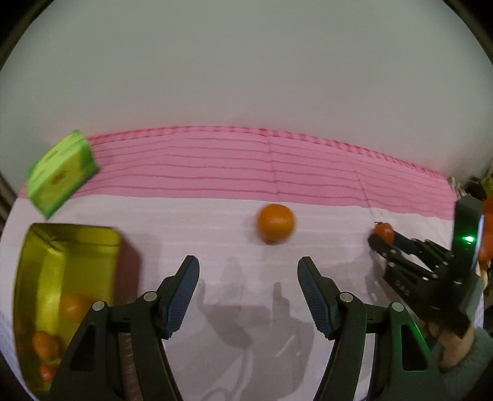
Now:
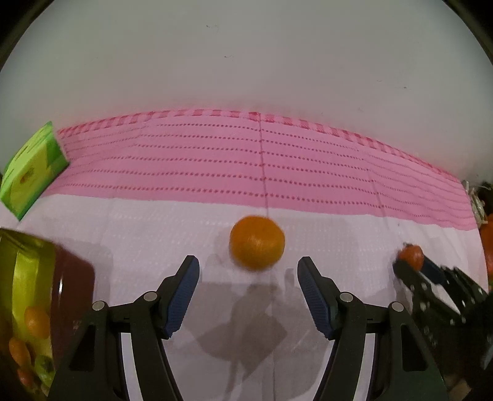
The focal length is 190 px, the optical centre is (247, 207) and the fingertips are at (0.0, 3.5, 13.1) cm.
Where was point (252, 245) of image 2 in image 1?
[275, 222]
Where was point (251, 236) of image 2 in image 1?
[274, 216]
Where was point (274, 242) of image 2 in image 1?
[289, 221]
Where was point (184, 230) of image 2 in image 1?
[218, 218]
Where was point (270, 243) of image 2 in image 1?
[287, 222]
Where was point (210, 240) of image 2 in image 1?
[239, 224]
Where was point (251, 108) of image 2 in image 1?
[259, 125]
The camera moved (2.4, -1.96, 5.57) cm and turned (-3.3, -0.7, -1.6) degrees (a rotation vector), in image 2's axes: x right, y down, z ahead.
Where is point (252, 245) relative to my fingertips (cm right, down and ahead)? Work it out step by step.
Same point in image 1: (275, 222)
Lens distortion: small
Without the rotation = (275, 222) rotated by (3.3, 0.7, 1.6) degrees = (277, 212)
Disparity in y = 212 - 245 = -33 px
Pixels from centre = 212 - 207 = 5 px
Depth = (focal length × move down - pixels from centre × move ahead) / disparity = (190 × (-1.96) - 5 × 5.57) / (-33) = (-372.4 - 27.85) / (-33) = -400.25 / (-33) = 12.1 cm
Right of the camera = (x - centre x) × depth / focal length = (252 - 247) × 12.1 / 190 = 0.3 cm
Down from the camera = (y - centre y) × depth / focal length = (245 - 207) × 12.1 / 190 = 2.4 cm
From the fingertips = (right, down, depth) - fingertips = (0.3, 2.4, 12.1) - (0.0, 3.5, 13.1) = (0.3, -1.1, -1.0) cm
Would the fingertips close on that exact spot? maybe
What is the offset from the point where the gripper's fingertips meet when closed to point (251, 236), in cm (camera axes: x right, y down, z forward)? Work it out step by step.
Same point in image 1: (274, 216)
Lens distortion: small
Without the rotation = (274, 216) rotated by (3.3, 0.7, 1.6) degrees = (276, 206)
Disparity in y = 206 - 236 = -30 px
Pixels from centre = 206 - 207 = -1 px
Depth = (focal length × move down - pixels from centre × move ahead) / disparity = (190 × (-1.96) - (-1) × 5.57) / (-30) = (-372.4 - (-5.57)) / (-30) = -366.83 / (-30) = 12.2 cm
Right of the camera = (x - centre x) × depth / focal length = (251 - 247) × 12.2 / 190 = 0.3 cm
Down from the camera = (y - centre y) × depth / focal length = (236 - 207) × 12.2 / 190 = 1.9 cm
From the fingertips = (right, down, depth) - fingertips = (0.3, 1.9, 12.2) - (0.0, 3.5, 13.1) = (0.3, -1.6, -0.9) cm
Would the fingertips close on that exact spot? no
